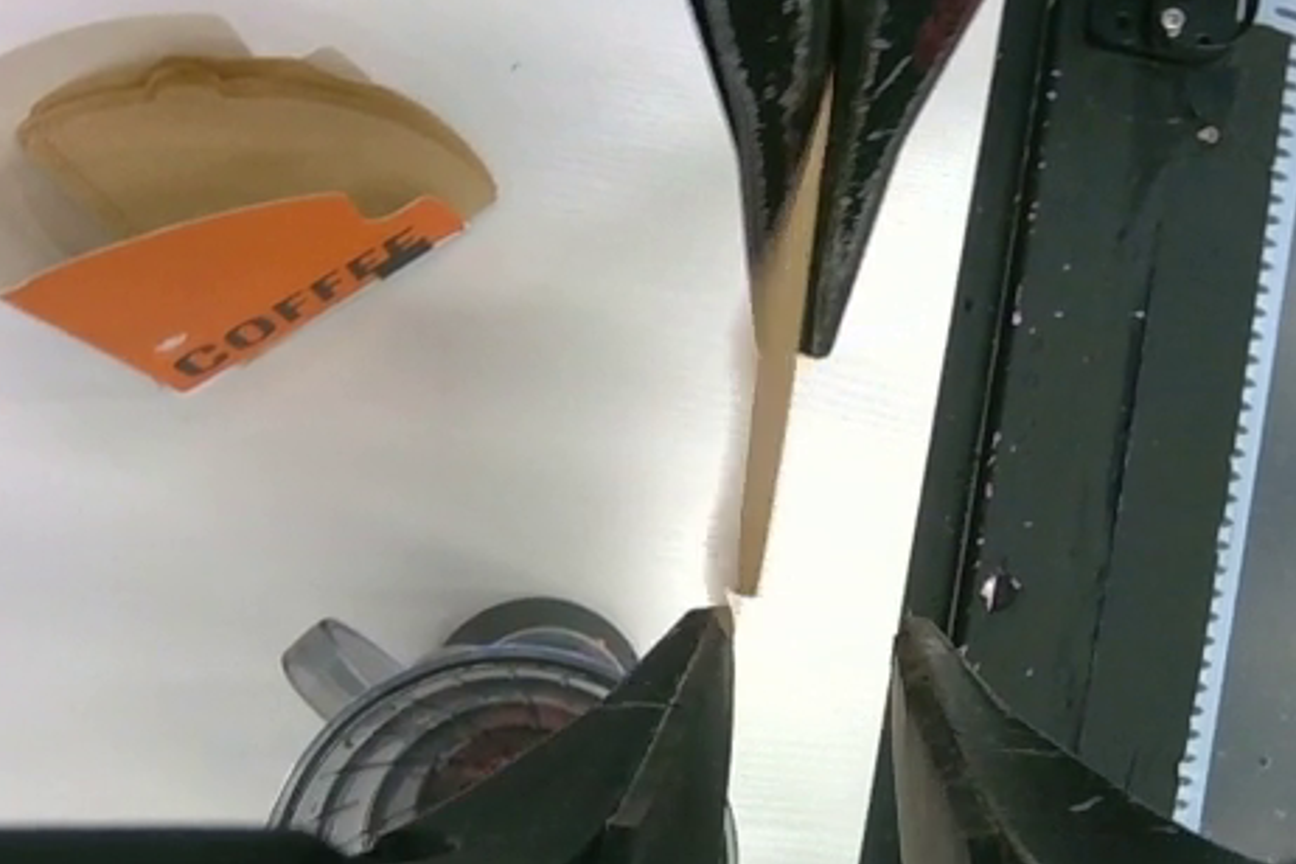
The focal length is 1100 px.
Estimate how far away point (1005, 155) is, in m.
0.493
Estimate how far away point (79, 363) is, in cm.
41.5
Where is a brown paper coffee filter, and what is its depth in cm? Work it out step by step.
Position in the image: (183, 138)
Edges: (27, 153), (456, 131)
Span in the image = √((456 − 27)² + (153 − 131)²) = 430 px
Physical span ≈ 13.8 cm
Depth = focal length × physical span ÷ span in the image = 1100 × 13.8 ÷ 430 = 35.3 cm
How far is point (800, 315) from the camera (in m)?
0.152
